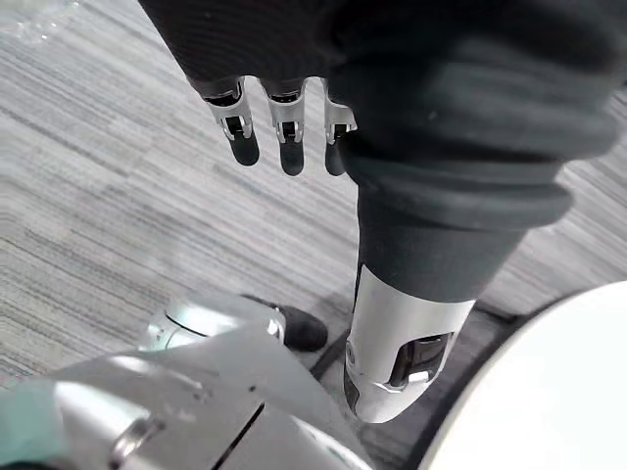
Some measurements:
farther from lens, point (255, 443) or point (214, 80)	point (255, 443)
relative depth point (86, 84) wrt point (544, 436) (cm)	35.9
depth reading for point (337, 315) (cm)	59.2
point (26, 74) distance from lens (cm)	57.2
point (255, 443) distance from point (86, 84) (cm)	76.2
point (520, 267) observed depth (cm)	69.5
3D dist point (544, 436) to point (520, 267) (cm)	55.4
